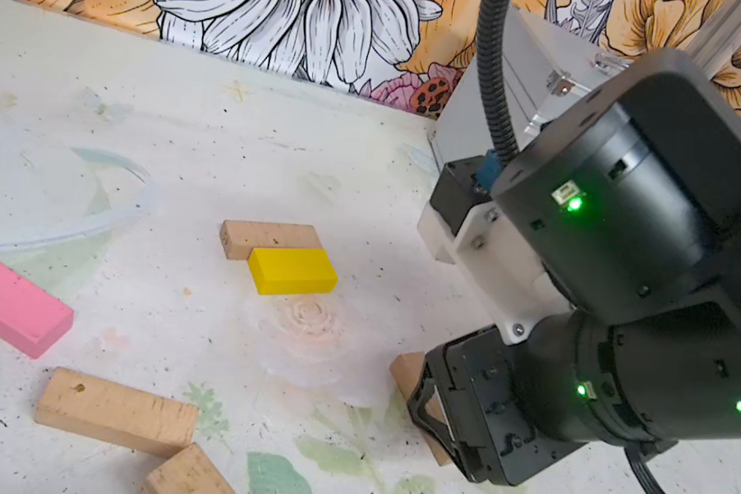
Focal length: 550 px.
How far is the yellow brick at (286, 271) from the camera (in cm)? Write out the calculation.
Physical span: about 6.4 cm
Edge pixels: (250, 271), (335, 271)
Span in the image = 335 - 250 = 85 px
Depth = focal length * physical span / span in the image = 550 * 6.4 / 85 = 41.4 cm
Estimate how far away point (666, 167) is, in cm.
16.7
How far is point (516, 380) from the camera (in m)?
0.263
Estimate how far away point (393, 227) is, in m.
0.517
